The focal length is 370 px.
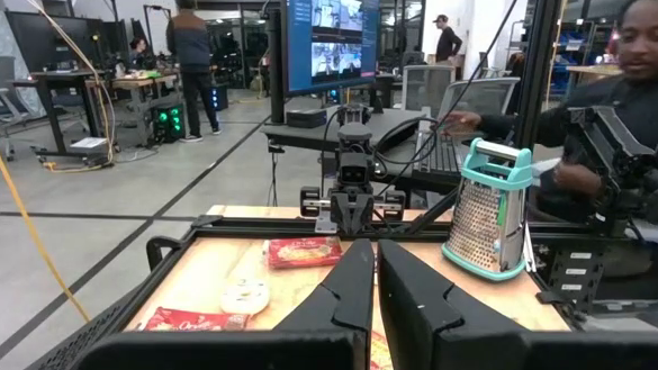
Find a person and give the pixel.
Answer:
(650, 72)

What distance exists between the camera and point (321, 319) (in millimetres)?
62

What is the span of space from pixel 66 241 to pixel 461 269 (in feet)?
8.757

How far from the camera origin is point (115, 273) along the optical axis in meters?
2.102

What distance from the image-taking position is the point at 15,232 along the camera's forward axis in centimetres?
256.2

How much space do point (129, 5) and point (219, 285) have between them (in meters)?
5.464

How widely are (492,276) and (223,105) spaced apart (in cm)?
574.6

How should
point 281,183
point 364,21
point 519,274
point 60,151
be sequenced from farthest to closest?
point 60,151 > point 281,183 > point 364,21 > point 519,274

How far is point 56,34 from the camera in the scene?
365.0 cm

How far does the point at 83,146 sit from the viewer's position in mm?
3719

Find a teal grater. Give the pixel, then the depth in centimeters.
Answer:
(487, 207), 66.8 centimeters

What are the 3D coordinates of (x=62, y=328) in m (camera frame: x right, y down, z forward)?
(-1.248, 0.675, 1.716)

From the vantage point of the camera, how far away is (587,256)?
0.809 m

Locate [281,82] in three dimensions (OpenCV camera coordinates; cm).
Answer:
(-15.8, -34.4, 123.3)

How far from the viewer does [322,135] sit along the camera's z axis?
1.216 m

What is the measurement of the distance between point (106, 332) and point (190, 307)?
125 millimetres

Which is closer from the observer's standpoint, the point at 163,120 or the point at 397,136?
the point at 397,136

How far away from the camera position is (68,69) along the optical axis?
3748 millimetres

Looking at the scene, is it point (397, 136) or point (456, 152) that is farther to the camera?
point (397, 136)
